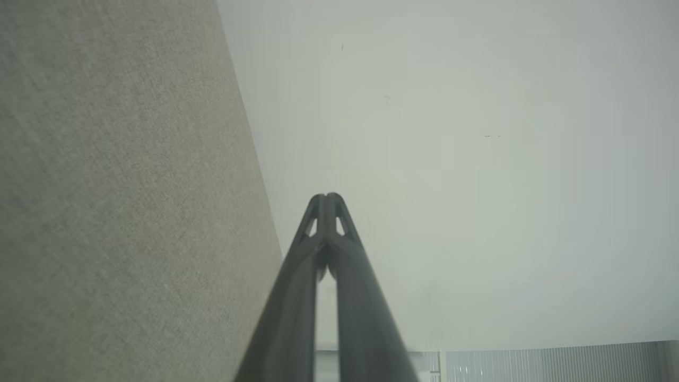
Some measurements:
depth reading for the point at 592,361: 104.6 centimetres
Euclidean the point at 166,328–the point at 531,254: 100.2 centimetres
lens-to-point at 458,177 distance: 68.9 centimetres
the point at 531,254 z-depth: 82.8 centimetres
